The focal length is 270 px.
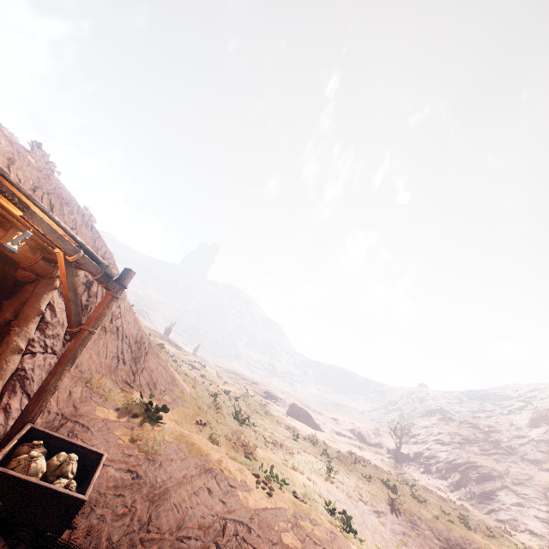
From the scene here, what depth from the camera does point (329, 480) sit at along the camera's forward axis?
14625mm

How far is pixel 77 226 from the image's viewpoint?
9789 mm

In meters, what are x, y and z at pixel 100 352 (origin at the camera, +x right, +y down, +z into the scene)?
(-5.56, 2.51, 8.78)

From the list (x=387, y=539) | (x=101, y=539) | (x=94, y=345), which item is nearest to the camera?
(x=101, y=539)

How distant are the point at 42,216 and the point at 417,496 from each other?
29293 millimetres

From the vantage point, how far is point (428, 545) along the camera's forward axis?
14188 mm

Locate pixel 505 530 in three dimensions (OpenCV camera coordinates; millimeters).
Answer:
(23739, 26294, 28188)

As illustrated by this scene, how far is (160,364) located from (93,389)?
4198 millimetres

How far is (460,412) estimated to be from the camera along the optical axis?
2537 inches

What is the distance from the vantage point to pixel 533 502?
109 ft

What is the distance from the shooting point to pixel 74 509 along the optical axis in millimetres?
4355

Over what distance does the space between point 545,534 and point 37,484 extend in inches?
1825

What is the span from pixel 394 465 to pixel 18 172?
161 feet

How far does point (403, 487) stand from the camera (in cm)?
2519

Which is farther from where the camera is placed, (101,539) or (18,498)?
(101,539)

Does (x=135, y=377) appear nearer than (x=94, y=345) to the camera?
No

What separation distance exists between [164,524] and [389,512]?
15.6 metres

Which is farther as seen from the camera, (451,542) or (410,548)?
(451,542)

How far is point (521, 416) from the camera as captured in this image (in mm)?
59812

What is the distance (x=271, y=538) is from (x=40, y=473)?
4.43 metres

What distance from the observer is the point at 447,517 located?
19094 mm

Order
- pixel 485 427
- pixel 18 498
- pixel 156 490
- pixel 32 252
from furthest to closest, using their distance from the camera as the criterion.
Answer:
pixel 485 427 > pixel 32 252 > pixel 156 490 > pixel 18 498

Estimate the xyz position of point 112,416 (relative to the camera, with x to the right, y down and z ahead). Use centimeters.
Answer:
(-424, 373, 720)
